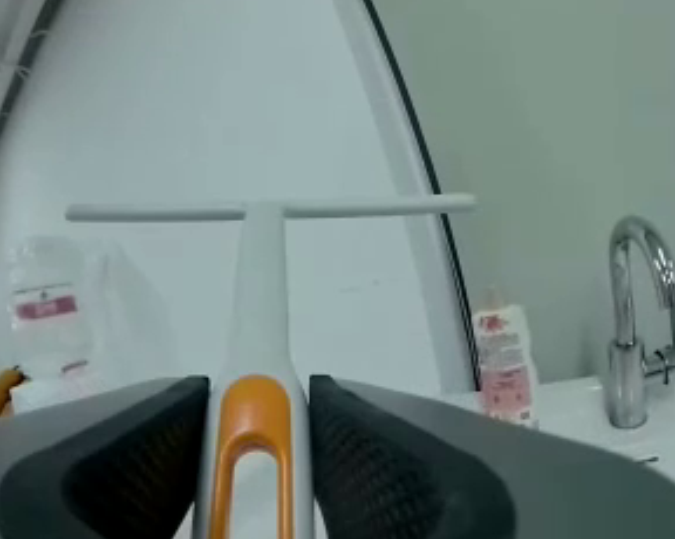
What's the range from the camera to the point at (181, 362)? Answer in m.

0.900

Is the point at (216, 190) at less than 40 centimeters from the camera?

no

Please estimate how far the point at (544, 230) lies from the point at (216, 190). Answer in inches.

25.6

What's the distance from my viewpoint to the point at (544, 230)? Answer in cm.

59.3

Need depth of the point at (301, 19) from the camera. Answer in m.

0.559

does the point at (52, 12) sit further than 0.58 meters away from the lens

yes

